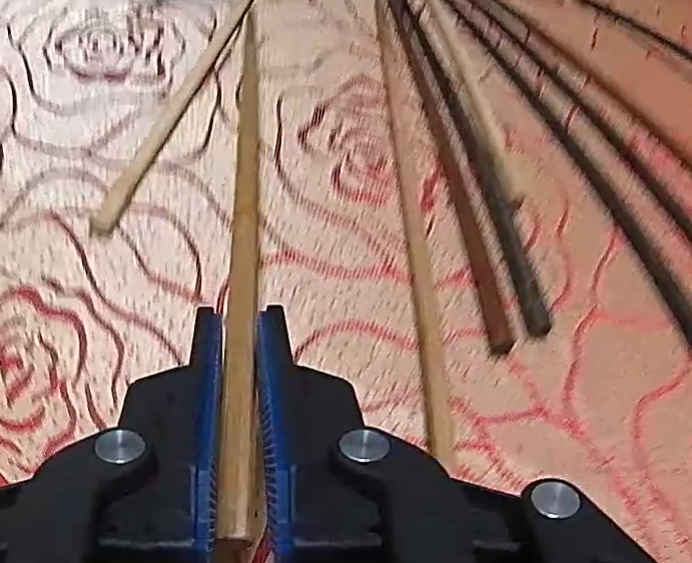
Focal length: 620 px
Operator: Depth ordering question: the spot at (x=150, y=510) in front of the spot at (x=380, y=223) relative to the camera? (yes/no)
Robot: Yes
Operator: How far is the spot at (x=66, y=85) from me, looking through this camera? Use a full sentence.
Robot: In camera coordinates, the spot at (x=66, y=85) has a depth of 241 millimeters.
Operator: Which one is closer up, the spot at (x=162, y=55) or the spot at (x=567, y=276)? Use a full sentence.
Robot: Of the spot at (x=567, y=276) and the spot at (x=162, y=55), the one nearer the lens is the spot at (x=567, y=276).
Operator: Say the depth of the spot at (x=513, y=393). Use a full sentence.
Robot: Seen from the camera, the spot at (x=513, y=393) lies at a depth of 170 millimeters.
Operator: what depth is the spot at (x=17, y=351) at
Use a full sentence.
Robot: The distance between the lens and the spot at (x=17, y=351) is 158 millimeters.
Operator: In the actual world, the spot at (x=162, y=55) is how far from the spot at (x=380, y=223)? Use a full sentence.
Robot: The straight-line distance between the spot at (x=162, y=55) and the spot at (x=380, y=223) is 139 millimeters.
